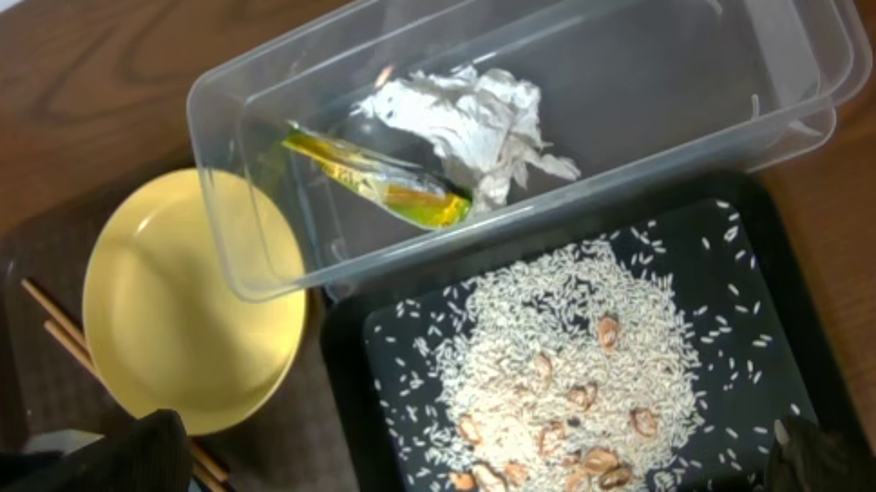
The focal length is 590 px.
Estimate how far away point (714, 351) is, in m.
0.337
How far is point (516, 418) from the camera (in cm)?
36.4
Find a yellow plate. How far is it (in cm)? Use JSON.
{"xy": [192, 346], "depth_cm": 42.7}
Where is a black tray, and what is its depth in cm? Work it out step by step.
Pixel: (683, 214)
Endpoints: (354, 461), (822, 335)
Apparent size = √((822 − 354)² + (461 − 335)²) = 485 px
Physical size ≈ 28.5 cm
Depth = focal length × physical size ÷ apparent size = 590 × 28.5 ÷ 485 = 34.7 cm
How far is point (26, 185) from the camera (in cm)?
48.2
